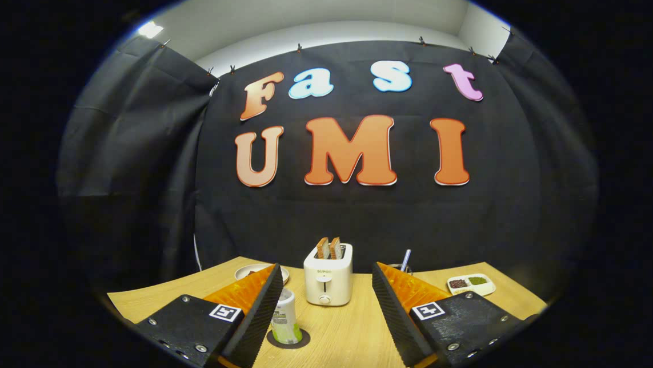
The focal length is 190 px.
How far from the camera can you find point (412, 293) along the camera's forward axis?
87mm

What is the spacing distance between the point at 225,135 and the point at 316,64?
71.0 cm

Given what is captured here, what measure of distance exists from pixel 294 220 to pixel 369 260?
0.36 metres

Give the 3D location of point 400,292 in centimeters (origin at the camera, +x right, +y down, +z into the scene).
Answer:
(4.6, 7.6, 9.1)

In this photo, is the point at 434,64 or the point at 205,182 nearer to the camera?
the point at 434,64

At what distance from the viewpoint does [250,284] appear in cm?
10.2

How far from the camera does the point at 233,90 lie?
103.2 cm

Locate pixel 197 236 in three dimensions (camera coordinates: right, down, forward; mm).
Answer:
(-779, 353, 900)

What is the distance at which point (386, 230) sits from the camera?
666mm

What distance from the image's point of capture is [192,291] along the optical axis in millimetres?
362

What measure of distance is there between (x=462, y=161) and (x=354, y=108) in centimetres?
52.4

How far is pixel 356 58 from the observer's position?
80.0cm

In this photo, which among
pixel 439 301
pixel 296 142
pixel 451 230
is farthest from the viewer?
pixel 296 142

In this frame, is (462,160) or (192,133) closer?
(462,160)

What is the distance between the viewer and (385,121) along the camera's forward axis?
70.6 centimetres

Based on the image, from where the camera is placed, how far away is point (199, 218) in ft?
2.99

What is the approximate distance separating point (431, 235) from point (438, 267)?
0.539 feet
